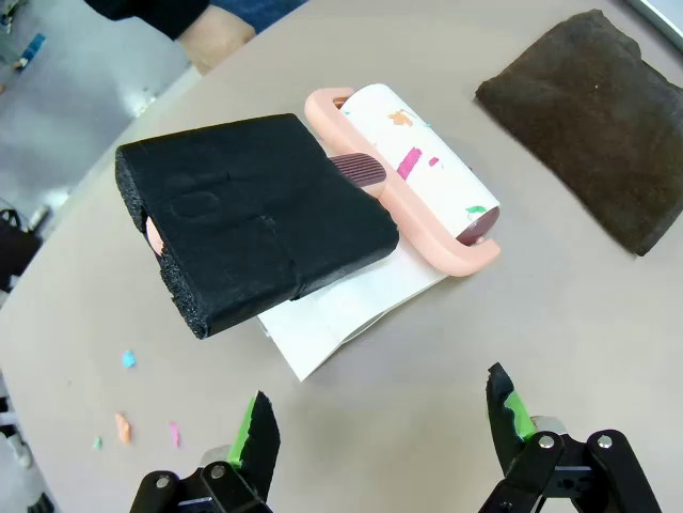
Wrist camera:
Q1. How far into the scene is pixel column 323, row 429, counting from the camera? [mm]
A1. 233 mm.

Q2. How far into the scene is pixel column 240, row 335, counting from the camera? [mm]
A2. 255 mm.

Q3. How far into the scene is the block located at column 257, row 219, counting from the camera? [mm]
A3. 129 mm.

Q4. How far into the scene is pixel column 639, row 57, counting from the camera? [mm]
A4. 229 mm.

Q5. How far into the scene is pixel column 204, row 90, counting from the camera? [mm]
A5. 303 mm.

